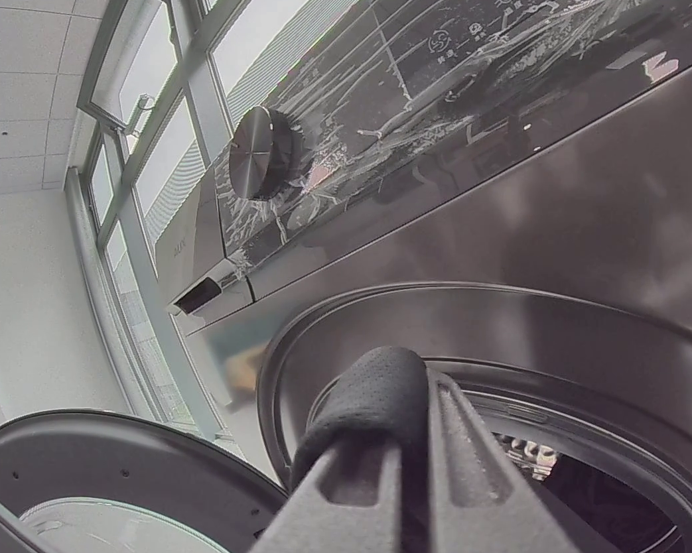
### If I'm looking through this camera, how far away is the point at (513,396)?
Around 16.6cm.

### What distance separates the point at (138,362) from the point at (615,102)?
Around 404.9cm.

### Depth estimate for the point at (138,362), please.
Around 334.9cm.

